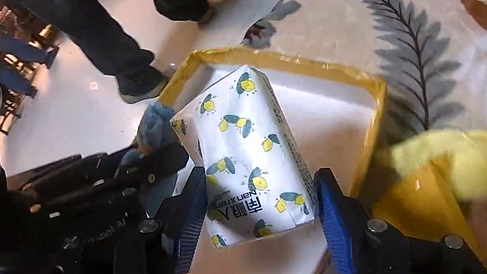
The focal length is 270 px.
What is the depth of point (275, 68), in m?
0.205
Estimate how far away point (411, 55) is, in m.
0.191
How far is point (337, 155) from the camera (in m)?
0.180
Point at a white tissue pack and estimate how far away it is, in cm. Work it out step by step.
Pixel: (234, 131)
Opposite edges: (205, 169), (293, 138)
Size in pixels = √((293 - 205)² + (169 - 138)²) = 93 px
True size ≈ 4.1 cm
Depth = focal length × true size / size in pixels = 270 × 4.1 / 93 = 11.9 cm
